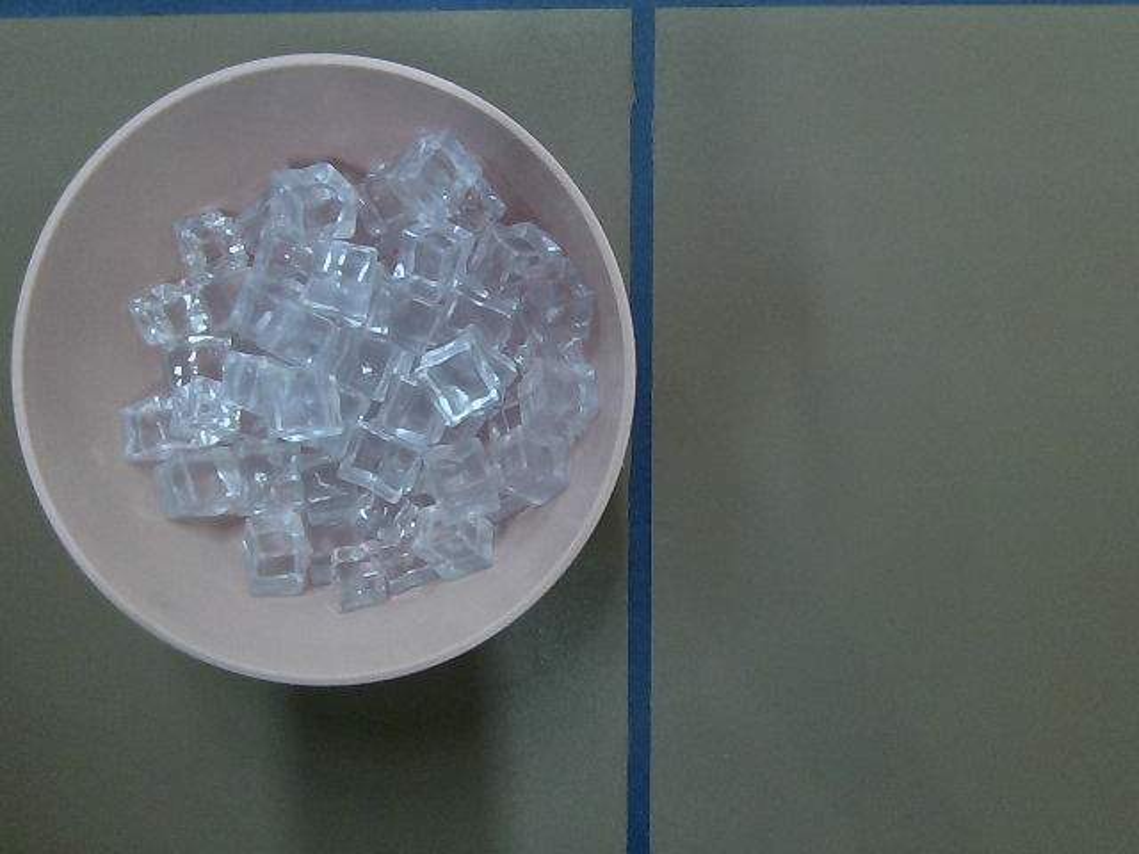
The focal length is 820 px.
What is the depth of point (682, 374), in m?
0.356
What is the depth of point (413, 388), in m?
0.305
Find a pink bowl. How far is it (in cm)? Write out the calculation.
Position in the image: (203, 150)
Edges: (323, 56), (323, 682)
Apparent size = 682 - 56 = 626 px
True size ≈ 20.1 cm
Distance from the camera = focal length * true size / apparent size = 820 * 20.1 / 626 = 26.3 cm
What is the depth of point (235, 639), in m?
0.280
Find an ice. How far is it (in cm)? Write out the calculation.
Position in the image: (278, 552)
Edges: (272, 511), (283, 595)
Apparent size = sqrt((283 - 272)^2 + (595 - 511)^2) = 85 px
True size ≈ 3.2 cm
Distance from the camera = focal length * true size / apparent size = 820 * 3.2 / 85 = 30.9 cm
